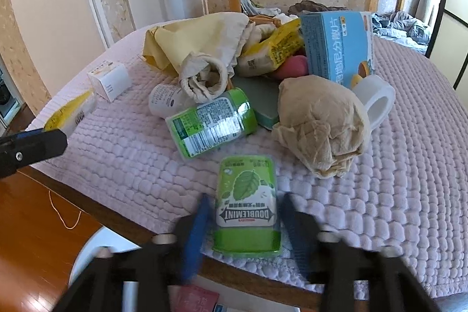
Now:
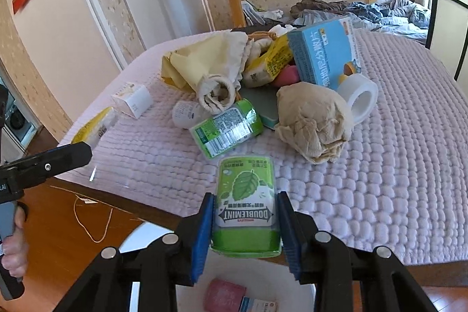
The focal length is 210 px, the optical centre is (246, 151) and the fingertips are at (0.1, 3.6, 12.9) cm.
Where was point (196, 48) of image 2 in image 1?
[186, 25]
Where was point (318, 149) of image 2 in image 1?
[327, 161]
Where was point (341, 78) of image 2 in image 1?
[355, 78]
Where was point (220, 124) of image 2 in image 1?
[205, 117]
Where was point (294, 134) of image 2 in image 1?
[299, 138]
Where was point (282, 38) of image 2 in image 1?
[288, 25]
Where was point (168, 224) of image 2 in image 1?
[131, 234]
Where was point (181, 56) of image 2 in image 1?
[168, 32]
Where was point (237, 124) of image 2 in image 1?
[226, 118]
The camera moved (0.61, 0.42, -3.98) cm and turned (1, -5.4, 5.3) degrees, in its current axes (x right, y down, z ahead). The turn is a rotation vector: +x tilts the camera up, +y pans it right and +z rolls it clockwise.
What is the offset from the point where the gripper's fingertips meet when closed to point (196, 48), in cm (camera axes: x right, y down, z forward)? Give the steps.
In image 1: (186, 25)
Lens distortion: too large to triangulate
Estimated depth ~ 22.2 cm
Right of the camera ~ -6.0 cm
Down from the camera ~ -12.1 cm
Offset = (right, down, depth) - fingertips = (-6.0, -12.1, 22.2) - (0.1, 3.6, 12.9) = (-6.1, -15.7, 9.3) cm
Between the fingers? no
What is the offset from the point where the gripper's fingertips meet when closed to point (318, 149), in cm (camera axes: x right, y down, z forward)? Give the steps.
In image 1: (327, 161)
Lens distortion: small
Without the rotation = (327, 161) rotated by (-1, 5.4, -5.3) degrees = (351, 156)
Parallax in x = 351 - 318 = 33 px
Pixels from centre = 351 - 246 = 105 px
Depth = (focal length * move right - pixels from centre * move ahead) / parallax = (210 * 0.61 - 105 * (-3.98)) / 33 = (128.1 - (-417.9)) / 33 = 546 / 33 = 16.5 cm
Right of the camera ~ 5.8 cm
Down from the camera ~ -0.1 cm
Offset = (right, down, depth) - fingertips = (5.8, -0.1, 16.5) - (0.1, 3.6, 12.9) = (5.7, -3.7, 3.6) cm
Between the fingers? no
